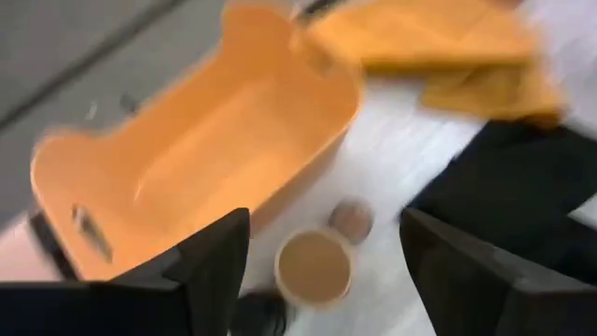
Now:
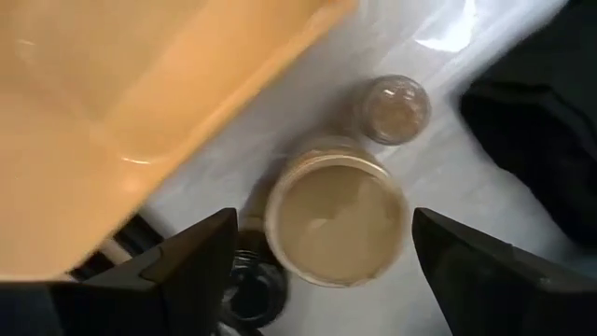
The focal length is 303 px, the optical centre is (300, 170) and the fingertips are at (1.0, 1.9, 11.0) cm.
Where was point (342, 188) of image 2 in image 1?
[320, 249]
